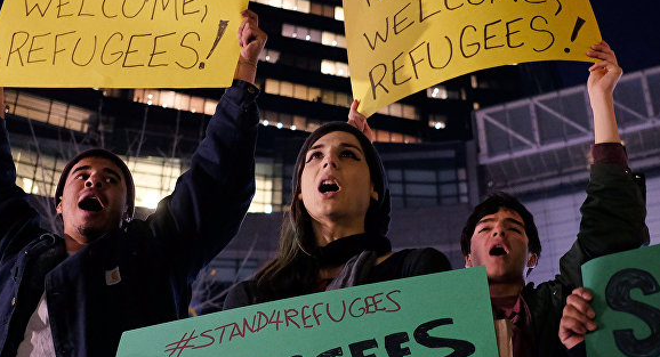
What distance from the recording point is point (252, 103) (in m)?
3.33

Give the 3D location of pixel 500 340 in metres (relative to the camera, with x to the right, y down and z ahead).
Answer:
(0.43, 0.40, 1.80)

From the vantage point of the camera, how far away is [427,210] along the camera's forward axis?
35.1 metres

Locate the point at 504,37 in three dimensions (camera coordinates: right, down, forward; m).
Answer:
(0.74, -0.60, 3.09)

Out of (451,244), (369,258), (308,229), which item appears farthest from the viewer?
(451,244)

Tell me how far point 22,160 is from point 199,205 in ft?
115

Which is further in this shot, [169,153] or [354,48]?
[169,153]

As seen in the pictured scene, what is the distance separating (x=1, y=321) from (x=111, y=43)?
4.52ft

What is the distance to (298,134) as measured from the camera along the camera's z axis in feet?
193

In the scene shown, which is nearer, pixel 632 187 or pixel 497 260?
pixel 632 187

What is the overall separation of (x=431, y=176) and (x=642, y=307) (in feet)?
125

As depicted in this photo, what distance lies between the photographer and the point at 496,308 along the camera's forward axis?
305 cm

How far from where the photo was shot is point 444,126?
74.0 m

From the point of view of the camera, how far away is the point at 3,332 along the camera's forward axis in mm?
2657

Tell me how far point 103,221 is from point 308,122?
213ft

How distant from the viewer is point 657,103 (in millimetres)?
28327

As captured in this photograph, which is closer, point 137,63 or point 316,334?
point 316,334

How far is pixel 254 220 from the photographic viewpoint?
1319 inches

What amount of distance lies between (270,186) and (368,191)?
37.5 m

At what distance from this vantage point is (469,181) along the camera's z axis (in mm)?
34020

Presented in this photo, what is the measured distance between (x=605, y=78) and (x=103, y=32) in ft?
7.49

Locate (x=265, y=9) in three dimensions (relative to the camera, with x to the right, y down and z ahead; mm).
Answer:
(-6429, -16881, 72465)

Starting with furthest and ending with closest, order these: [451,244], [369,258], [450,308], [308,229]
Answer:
1. [451,244]
2. [308,229]
3. [369,258]
4. [450,308]
